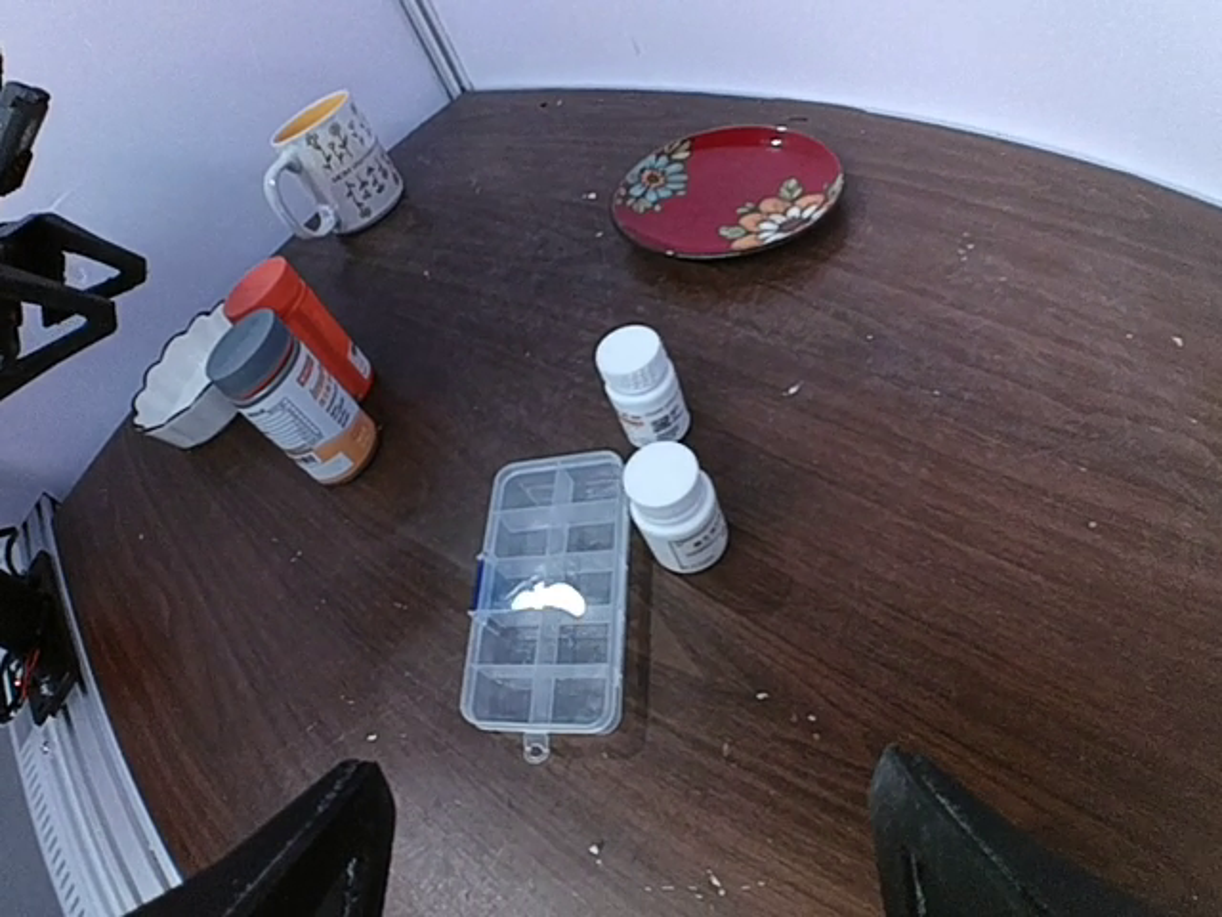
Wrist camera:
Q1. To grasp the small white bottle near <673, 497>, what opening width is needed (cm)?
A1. 3.2 centimeters, roughly.

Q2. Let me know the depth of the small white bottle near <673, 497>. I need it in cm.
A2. Its depth is about 23.3 centimeters.

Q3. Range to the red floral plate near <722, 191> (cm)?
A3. Somewhere near 41.6 centimeters.

